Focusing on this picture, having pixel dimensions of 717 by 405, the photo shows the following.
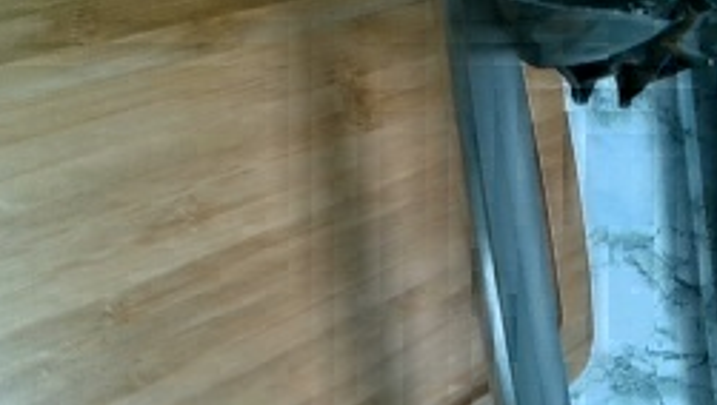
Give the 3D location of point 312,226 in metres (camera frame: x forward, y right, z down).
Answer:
(0.223, -0.011, 0.006)

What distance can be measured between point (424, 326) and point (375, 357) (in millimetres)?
18

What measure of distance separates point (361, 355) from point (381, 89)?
0.231 ft

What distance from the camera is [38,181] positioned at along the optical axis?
0.619ft

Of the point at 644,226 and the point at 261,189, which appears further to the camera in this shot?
the point at 644,226

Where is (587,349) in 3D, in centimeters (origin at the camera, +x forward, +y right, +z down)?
(27.7, 7.4, 4.7)

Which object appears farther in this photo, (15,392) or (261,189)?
(261,189)

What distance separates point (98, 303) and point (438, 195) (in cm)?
9.6

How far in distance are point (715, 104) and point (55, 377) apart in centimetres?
27.3

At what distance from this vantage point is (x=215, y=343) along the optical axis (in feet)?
0.69

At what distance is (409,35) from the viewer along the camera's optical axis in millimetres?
241

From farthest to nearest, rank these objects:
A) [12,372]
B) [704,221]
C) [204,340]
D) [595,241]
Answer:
[704,221] > [595,241] > [204,340] > [12,372]

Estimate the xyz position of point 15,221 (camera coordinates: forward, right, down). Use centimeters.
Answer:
(18.6, -6.8, 0.4)

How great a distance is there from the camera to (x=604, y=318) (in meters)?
0.31

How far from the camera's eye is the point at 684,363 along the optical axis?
33.5cm

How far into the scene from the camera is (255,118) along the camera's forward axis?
0.706 ft

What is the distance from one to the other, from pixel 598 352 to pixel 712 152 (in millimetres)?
101

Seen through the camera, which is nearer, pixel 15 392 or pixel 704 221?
pixel 15 392

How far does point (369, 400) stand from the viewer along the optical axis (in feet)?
0.76

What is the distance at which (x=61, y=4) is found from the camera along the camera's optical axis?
0.628 feet

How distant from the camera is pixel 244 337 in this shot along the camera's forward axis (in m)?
0.21

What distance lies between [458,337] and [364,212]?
4.8 centimetres

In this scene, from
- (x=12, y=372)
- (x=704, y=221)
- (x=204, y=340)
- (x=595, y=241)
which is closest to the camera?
(x=12, y=372)
